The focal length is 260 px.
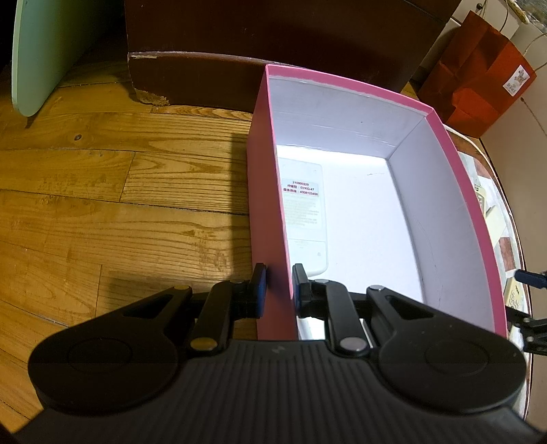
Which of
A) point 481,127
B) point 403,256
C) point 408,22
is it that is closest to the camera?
point 408,22

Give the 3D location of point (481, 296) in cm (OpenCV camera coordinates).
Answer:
(19.8, 8.1, 17.6)

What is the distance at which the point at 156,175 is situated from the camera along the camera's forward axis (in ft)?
0.828

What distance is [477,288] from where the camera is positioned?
182 millimetres

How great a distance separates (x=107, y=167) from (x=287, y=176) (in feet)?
0.670

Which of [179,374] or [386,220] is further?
[386,220]

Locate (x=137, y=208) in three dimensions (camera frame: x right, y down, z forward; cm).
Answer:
(-14.0, -0.3, 23.2)

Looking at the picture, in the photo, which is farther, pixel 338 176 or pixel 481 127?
pixel 481 127

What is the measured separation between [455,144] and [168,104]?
498mm

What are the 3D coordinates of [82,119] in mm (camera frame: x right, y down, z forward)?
(-266, -128, 259)

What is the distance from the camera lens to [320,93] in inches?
8.91

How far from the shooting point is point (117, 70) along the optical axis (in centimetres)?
30.7

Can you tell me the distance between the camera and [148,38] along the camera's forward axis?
0.207 metres

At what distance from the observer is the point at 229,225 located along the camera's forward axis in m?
0.248

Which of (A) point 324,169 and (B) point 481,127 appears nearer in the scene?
(A) point 324,169

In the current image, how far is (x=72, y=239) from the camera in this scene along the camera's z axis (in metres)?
0.199

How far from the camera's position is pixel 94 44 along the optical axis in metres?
0.327

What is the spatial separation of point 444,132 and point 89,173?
1.321 feet

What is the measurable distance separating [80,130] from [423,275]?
47.0cm

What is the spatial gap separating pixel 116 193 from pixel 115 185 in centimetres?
1.1

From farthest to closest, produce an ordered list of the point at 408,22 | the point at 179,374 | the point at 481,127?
the point at 481,127 > the point at 408,22 > the point at 179,374

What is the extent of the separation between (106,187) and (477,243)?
1.262ft

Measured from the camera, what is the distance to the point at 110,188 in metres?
0.233
